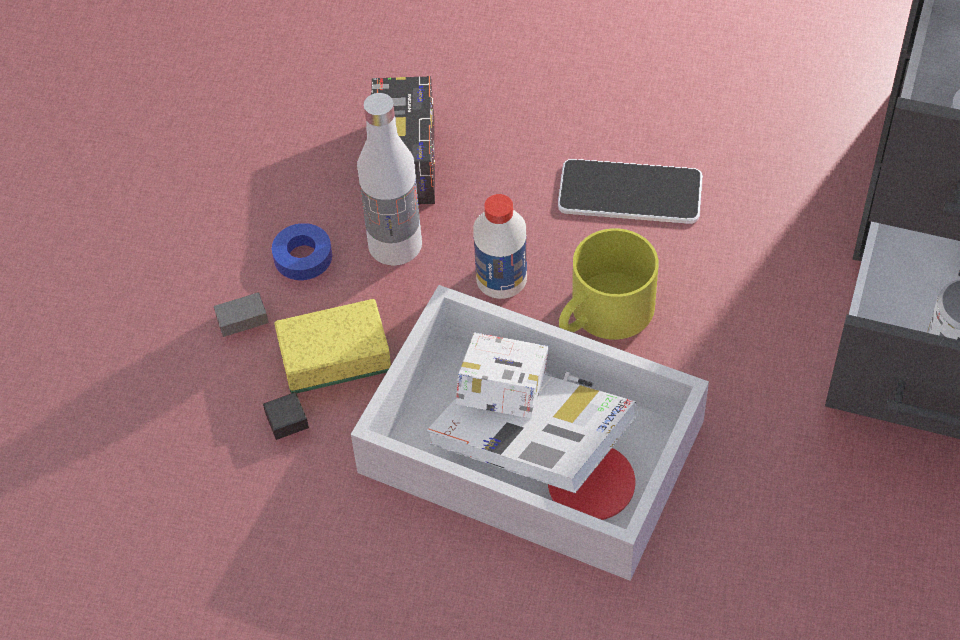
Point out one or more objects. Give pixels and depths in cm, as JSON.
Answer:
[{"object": "bottle", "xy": [388, 187], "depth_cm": 183.3}, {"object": "box", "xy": [501, 375], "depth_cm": 174.4}]

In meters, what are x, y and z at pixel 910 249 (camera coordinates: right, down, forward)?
(0.472, -0.077, 1.920)

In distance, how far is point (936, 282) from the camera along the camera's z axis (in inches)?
74.55

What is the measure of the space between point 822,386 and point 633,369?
8.37 inches

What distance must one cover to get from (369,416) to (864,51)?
2.613 feet

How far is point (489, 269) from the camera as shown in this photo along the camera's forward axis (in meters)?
1.873

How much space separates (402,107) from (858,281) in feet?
1.820

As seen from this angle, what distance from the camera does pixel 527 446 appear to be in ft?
5.652

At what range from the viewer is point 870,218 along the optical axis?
1541mm

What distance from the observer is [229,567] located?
1.733m

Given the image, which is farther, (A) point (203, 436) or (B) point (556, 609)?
(A) point (203, 436)

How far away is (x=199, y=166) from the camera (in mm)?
2035

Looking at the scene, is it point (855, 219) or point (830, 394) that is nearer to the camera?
point (830, 394)

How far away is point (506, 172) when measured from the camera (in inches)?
79.31

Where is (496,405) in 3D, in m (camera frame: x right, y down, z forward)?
(0.016, 0.086, 1.753)

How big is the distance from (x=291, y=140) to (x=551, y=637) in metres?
0.699

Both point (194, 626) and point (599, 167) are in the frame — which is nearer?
point (194, 626)

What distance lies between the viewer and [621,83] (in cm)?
208.8
